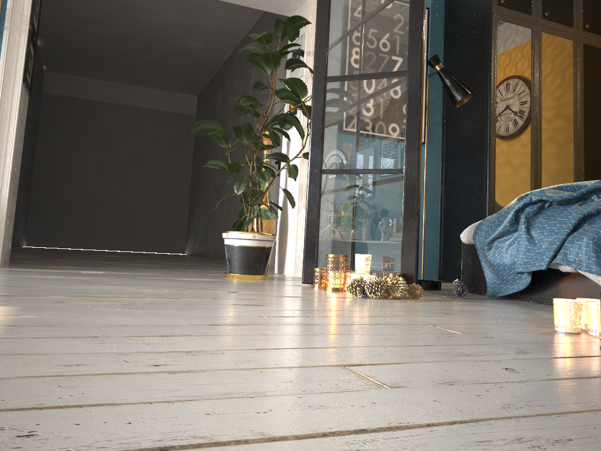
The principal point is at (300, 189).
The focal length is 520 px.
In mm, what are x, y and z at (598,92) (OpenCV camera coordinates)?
(2603, -852, 4538)

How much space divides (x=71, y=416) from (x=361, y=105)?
8.44ft

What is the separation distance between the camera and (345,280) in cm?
287

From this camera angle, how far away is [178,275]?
10.8ft

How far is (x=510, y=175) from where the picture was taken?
13.4ft

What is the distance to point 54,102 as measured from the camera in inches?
352

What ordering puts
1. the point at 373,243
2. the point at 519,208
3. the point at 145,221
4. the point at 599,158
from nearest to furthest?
the point at 519,208 < the point at 373,243 < the point at 599,158 < the point at 145,221

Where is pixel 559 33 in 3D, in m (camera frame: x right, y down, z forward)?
(2.20, -1.33, 4.41)

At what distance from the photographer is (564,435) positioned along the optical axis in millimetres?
621

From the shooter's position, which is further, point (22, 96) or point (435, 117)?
point (435, 117)

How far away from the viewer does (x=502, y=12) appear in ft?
13.7

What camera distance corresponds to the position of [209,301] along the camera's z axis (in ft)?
6.13

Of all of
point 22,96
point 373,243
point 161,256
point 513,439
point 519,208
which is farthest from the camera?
point 161,256

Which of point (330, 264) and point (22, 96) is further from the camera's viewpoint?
point (22, 96)

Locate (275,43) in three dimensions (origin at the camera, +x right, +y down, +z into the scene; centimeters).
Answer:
(-27, -161, 569)

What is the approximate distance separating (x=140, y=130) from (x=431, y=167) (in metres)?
6.44

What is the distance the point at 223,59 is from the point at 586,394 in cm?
760

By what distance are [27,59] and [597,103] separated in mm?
4513

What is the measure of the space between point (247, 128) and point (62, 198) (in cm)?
659

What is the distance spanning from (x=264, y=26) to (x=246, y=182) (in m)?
3.42

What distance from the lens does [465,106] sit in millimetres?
4343

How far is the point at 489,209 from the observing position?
156 inches

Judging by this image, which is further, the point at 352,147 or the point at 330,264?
the point at 352,147
